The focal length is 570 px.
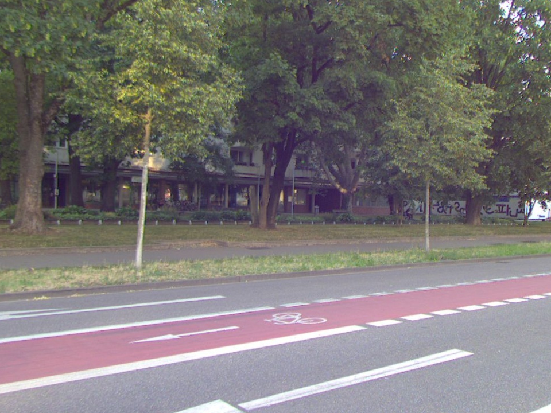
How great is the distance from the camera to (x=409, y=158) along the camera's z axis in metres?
18.1

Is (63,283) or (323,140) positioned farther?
(323,140)

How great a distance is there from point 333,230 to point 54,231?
11.0 metres

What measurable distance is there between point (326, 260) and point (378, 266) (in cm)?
139

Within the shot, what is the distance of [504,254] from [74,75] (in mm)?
14385

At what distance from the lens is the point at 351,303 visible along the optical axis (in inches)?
359

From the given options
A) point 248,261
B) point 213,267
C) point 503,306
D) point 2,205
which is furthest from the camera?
point 2,205

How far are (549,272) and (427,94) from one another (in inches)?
259

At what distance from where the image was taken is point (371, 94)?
62.0ft

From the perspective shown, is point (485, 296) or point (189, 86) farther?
point (189, 86)

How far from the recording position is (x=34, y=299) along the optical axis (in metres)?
9.59

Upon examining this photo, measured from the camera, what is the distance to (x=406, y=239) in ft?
79.4

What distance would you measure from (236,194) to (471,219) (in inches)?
1435

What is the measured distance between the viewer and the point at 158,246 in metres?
17.4

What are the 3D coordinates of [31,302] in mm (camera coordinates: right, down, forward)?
(-3880, 1481, 9273)

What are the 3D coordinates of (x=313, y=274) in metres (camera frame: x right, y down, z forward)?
(0.90, 1.57, 13.62)

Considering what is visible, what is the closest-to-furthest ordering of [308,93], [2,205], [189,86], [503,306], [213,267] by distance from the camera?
[503,306]
[189,86]
[213,267]
[308,93]
[2,205]

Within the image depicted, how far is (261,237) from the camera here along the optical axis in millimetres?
20611

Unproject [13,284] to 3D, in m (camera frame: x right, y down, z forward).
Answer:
(-4.51, 1.31, 10.05)

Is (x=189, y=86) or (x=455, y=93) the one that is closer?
(x=189, y=86)

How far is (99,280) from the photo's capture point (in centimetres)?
1092

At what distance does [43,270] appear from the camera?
12310mm

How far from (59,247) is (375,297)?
9.61 metres
